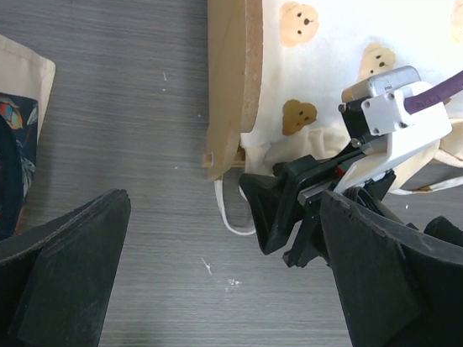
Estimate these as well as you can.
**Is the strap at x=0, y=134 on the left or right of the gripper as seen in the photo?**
Left.

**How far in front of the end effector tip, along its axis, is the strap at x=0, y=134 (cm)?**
10.1 cm.

